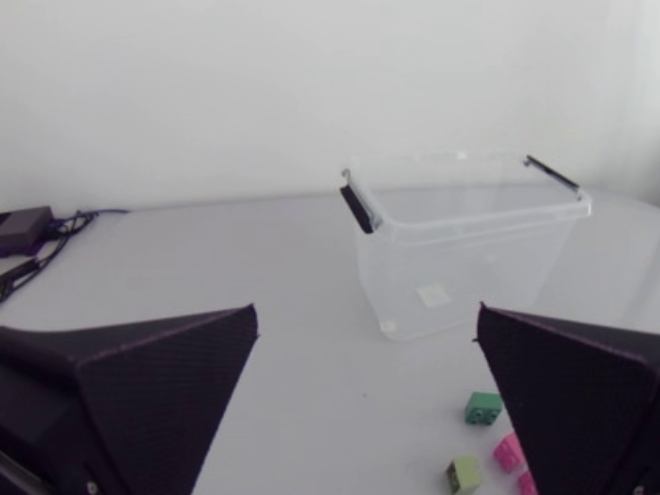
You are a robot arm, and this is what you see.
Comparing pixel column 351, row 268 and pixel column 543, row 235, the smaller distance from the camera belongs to pixel column 543, row 235.
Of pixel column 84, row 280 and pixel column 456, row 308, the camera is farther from pixel column 84, row 280.
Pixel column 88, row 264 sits 55 cm from the camera.
